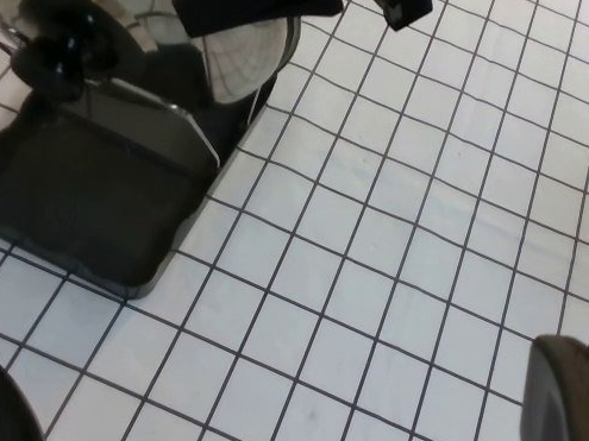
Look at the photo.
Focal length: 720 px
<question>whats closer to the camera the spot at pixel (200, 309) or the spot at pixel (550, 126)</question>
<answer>That's the spot at pixel (200, 309).</answer>
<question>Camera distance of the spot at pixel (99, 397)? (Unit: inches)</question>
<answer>The spot at pixel (99, 397) sits about 17.1 inches away.</answer>
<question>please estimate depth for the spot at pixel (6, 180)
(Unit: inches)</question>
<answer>The camera is 19.3 inches from the spot at pixel (6, 180).</answer>
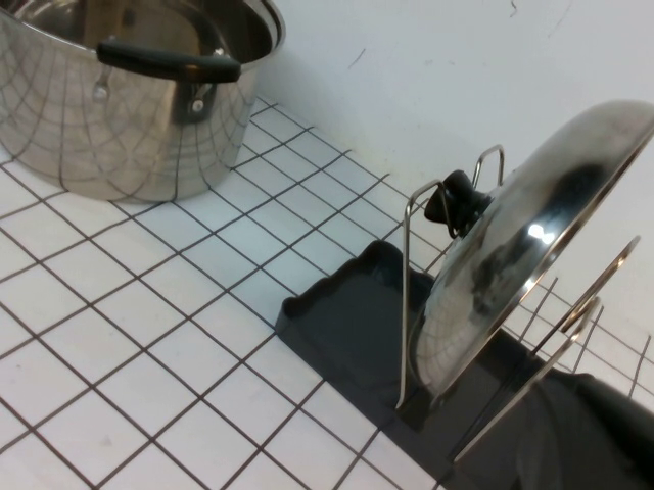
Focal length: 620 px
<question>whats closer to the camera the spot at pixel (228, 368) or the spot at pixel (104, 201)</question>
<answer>That's the spot at pixel (228, 368).</answer>
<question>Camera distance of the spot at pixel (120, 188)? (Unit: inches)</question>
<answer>The spot at pixel (120, 188) sits about 18.7 inches away.</answer>
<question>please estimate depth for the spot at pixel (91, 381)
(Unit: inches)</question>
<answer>The camera is 14.8 inches from the spot at pixel (91, 381).</answer>
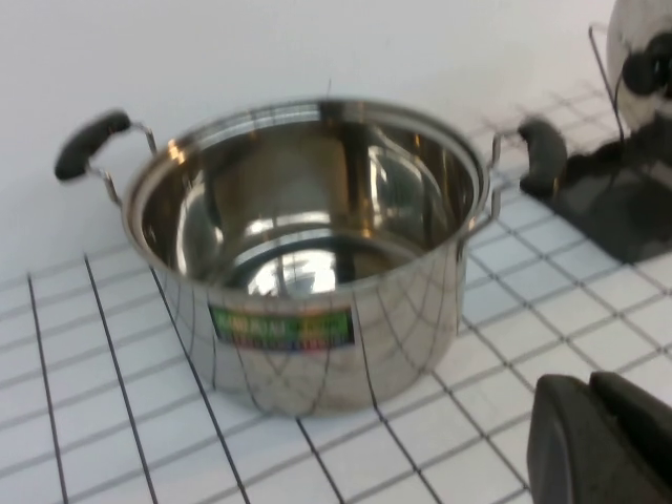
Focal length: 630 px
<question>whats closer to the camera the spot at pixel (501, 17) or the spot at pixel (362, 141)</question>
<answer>That's the spot at pixel (362, 141).</answer>
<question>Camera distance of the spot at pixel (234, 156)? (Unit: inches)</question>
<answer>The spot at pixel (234, 156) sits about 19.2 inches away.</answer>
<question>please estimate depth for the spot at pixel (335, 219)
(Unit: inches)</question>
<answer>The camera is 20.4 inches from the spot at pixel (335, 219).</answer>
